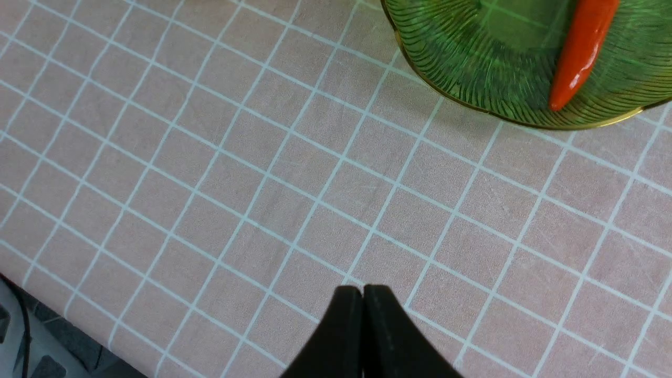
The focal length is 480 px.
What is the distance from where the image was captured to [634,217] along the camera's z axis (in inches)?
13.15

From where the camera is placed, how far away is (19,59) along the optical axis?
446mm

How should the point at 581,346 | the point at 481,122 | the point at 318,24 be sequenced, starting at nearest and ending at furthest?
the point at 581,346 → the point at 481,122 → the point at 318,24

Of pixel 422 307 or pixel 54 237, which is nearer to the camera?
pixel 422 307

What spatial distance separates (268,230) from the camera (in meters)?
0.379

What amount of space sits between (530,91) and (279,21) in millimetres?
212

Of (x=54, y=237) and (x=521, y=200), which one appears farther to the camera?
(x=54, y=237)

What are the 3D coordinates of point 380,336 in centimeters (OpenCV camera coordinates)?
(0.7, 2.6, 8.9)

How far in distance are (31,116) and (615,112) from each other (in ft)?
1.581

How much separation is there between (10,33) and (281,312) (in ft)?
1.229

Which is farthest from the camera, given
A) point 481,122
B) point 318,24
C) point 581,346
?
point 318,24

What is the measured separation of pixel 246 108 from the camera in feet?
1.306

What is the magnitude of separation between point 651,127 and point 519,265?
13.6 cm

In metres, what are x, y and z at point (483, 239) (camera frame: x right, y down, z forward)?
(0.100, 0.030, 0.349)

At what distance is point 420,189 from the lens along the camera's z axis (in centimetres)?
36.2

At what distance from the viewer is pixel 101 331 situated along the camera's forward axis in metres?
0.390

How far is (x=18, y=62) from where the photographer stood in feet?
1.462

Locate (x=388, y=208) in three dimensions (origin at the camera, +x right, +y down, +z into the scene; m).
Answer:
(0.033, 0.008, 0.365)

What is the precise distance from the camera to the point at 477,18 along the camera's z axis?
0.375 metres

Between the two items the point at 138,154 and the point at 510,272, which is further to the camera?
the point at 138,154

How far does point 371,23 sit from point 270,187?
0.157 metres

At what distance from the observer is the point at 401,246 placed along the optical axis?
0.359 m

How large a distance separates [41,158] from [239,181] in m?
0.188
